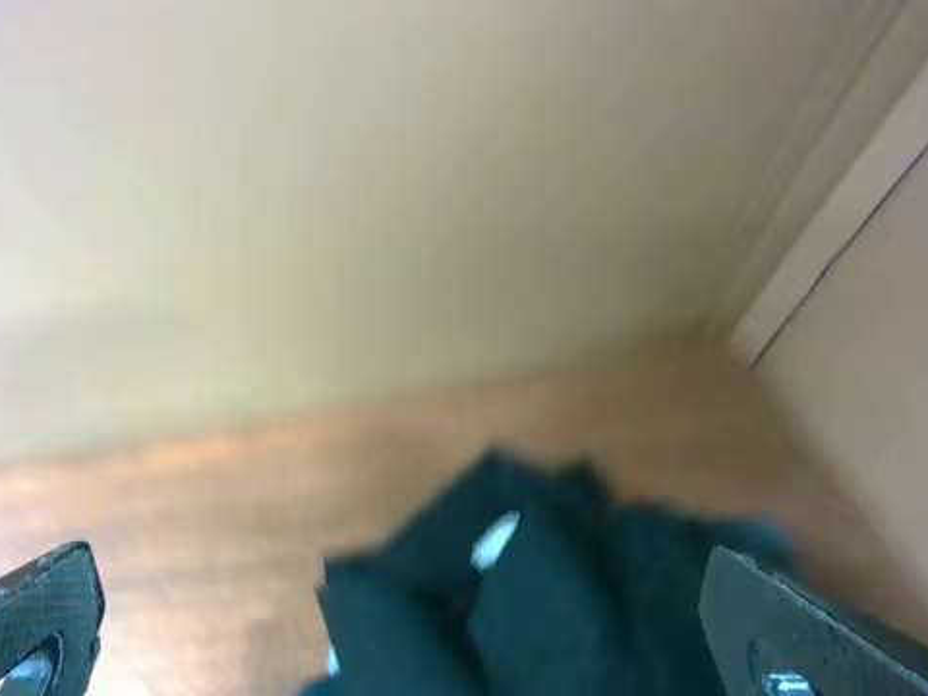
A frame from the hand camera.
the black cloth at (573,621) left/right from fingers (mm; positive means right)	70
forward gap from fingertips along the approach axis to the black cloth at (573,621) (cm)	13.2
